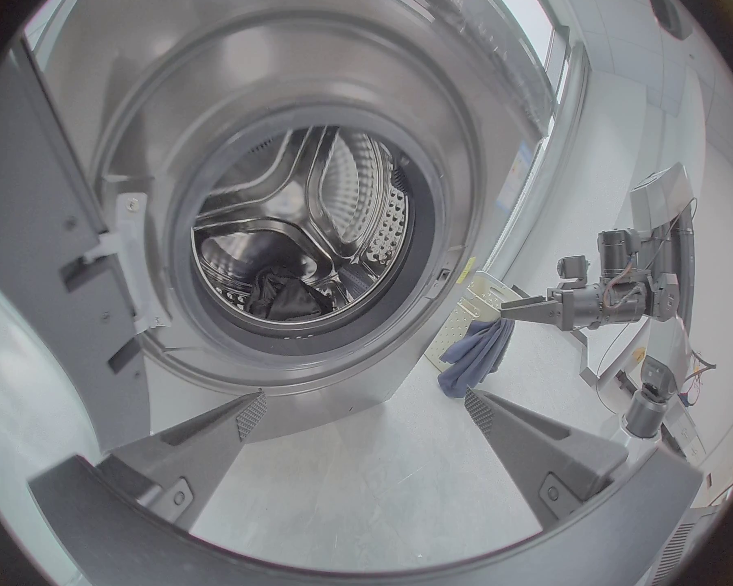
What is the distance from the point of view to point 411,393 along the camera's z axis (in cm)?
68.3

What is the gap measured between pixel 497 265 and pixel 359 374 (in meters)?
2.028

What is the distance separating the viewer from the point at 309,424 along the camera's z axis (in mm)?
452

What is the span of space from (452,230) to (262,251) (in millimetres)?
400

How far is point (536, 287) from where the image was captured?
184.0 cm

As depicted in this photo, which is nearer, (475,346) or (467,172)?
(467,172)

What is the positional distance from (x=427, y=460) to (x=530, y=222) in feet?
6.760

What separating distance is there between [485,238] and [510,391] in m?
0.874

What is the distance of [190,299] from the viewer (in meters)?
0.159

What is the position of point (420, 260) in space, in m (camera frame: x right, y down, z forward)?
(0.080, -0.048, 0.306)

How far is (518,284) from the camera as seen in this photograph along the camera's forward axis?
199.4cm

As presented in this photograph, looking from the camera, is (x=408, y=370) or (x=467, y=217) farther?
(x=408, y=370)

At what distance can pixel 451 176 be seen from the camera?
0.727 ft

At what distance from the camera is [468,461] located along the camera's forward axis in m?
0.505

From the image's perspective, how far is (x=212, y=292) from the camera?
22.9 cm

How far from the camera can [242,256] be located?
429 millimetres

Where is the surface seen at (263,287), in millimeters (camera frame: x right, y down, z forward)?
(-211, -11, 403)

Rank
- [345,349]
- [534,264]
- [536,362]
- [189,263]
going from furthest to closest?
[534,264]
[536,362]
[345,349]
[189,263]

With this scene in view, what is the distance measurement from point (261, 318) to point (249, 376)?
8.9cm

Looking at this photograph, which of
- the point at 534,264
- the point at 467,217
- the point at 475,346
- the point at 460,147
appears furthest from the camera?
the point at 534,264

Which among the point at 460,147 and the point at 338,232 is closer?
the point at 460,147

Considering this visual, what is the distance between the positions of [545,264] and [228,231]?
2.498 meters

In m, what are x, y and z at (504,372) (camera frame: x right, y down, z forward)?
(0.702, 0.408, 0.922)
